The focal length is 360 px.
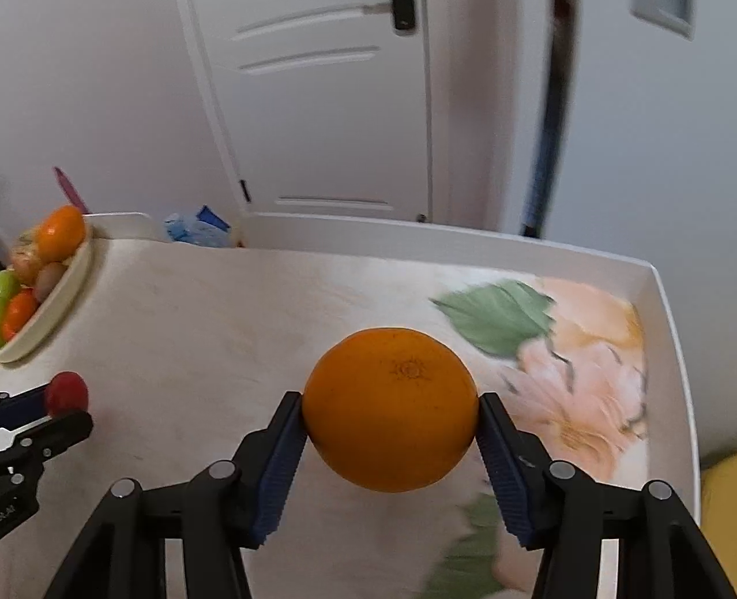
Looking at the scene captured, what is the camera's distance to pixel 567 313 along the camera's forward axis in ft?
0.588

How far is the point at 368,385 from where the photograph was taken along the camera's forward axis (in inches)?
3.93

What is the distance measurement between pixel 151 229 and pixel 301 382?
0.220 m

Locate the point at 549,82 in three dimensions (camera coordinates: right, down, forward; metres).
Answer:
(0.113, -0.140, 0.172)

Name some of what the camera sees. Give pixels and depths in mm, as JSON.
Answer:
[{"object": "white door", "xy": [318, 60], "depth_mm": 888}]

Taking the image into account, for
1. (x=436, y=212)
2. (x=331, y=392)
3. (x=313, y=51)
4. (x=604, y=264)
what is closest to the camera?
(x=331, y=392)

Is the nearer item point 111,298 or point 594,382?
point 594,382

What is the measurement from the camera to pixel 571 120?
18.2 cm

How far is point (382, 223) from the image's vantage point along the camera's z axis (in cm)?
20.2

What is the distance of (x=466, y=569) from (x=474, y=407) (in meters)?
0.076

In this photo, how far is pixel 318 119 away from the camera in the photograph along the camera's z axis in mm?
1051

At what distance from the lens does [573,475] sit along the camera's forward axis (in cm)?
6.6

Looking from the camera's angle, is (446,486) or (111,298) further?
(111,298)

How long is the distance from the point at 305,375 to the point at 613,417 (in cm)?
16.3

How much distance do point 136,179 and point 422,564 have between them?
119.5cm

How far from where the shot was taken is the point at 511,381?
165 millimetres

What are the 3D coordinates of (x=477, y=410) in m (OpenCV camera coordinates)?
(0.035, 0.036, 0.106)

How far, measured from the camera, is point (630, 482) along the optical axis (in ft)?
0.376
